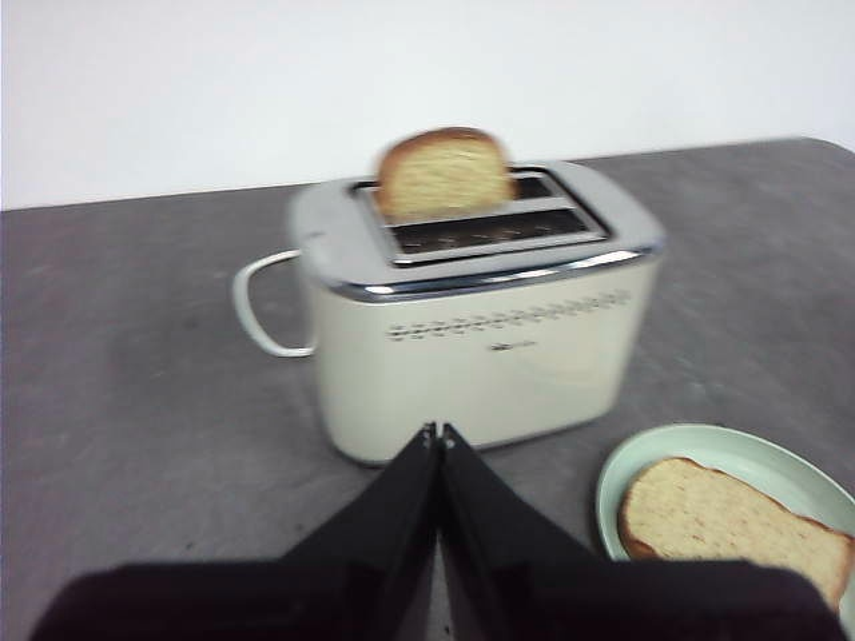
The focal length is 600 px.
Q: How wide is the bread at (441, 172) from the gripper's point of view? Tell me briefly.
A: Side to side, the width of the bread at (441, 172) is about 59 mm.
